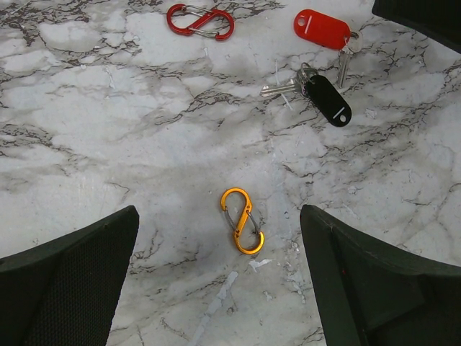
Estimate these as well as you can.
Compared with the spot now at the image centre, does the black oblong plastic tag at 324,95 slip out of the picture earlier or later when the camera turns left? Earlier
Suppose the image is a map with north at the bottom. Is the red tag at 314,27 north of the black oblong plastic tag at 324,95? No
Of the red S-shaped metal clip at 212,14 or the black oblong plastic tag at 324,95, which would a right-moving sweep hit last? The black oblong plastic tag
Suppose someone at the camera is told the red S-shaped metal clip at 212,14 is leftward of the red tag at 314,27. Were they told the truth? Yes
